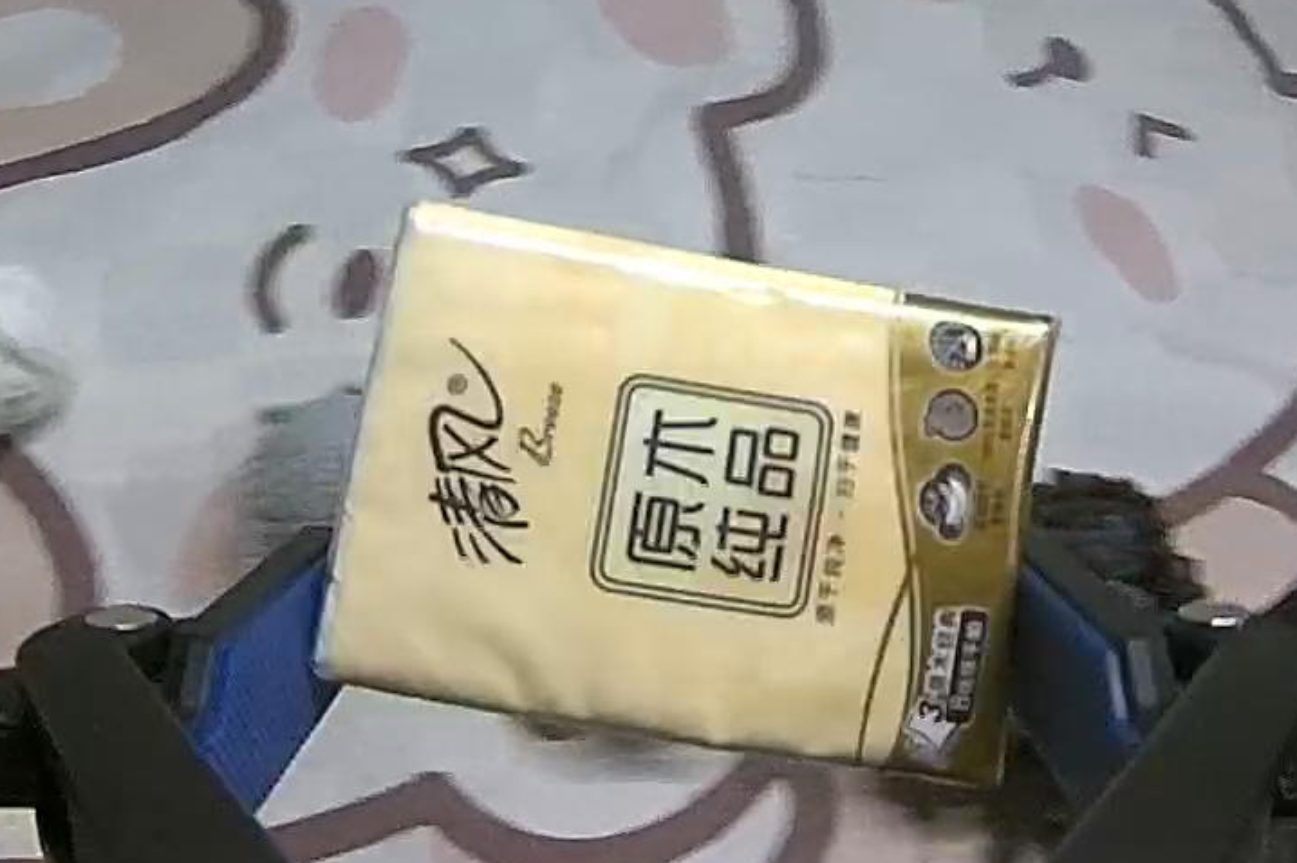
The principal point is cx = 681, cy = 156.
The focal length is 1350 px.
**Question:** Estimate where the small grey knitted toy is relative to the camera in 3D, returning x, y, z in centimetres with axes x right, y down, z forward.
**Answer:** (-8.2, 5.1, 29.1)

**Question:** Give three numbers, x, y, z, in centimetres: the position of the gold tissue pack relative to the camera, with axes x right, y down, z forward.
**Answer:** (0.3, 2.5, 13.1)

